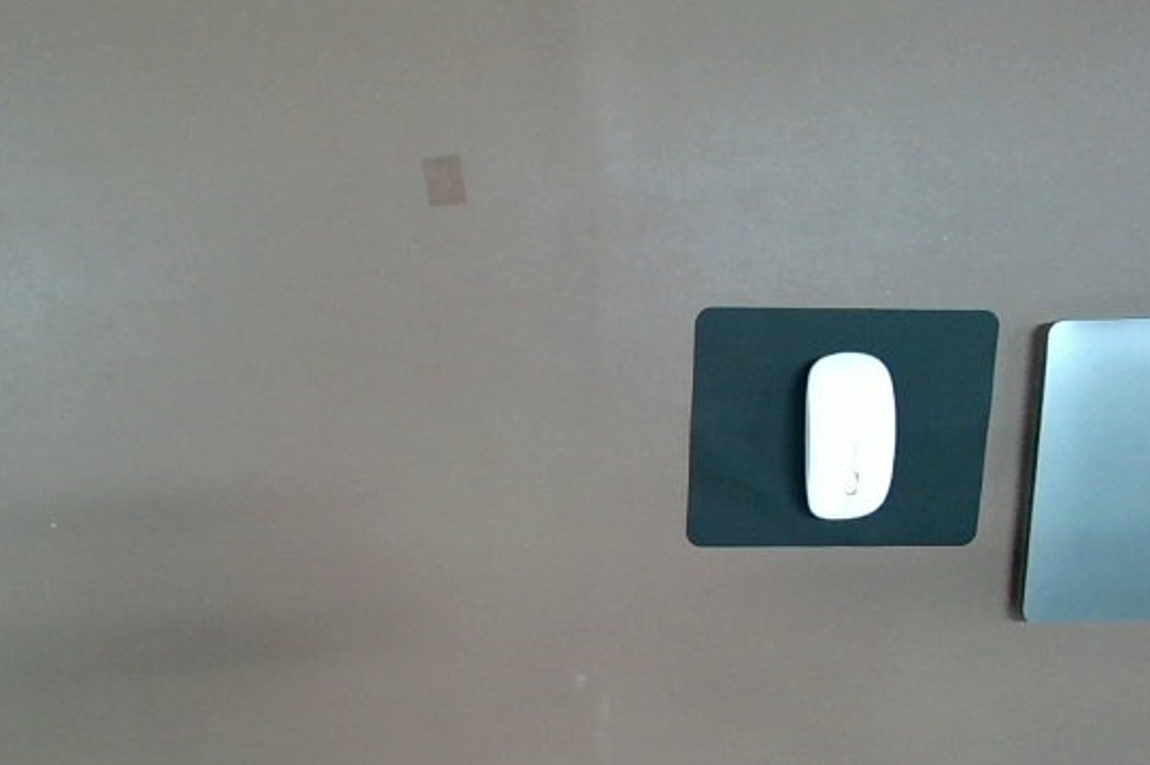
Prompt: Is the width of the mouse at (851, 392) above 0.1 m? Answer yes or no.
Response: no

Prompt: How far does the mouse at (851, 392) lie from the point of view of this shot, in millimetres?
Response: It's 535 mm away.

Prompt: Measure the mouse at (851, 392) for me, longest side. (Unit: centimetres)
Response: 11.0 cm.

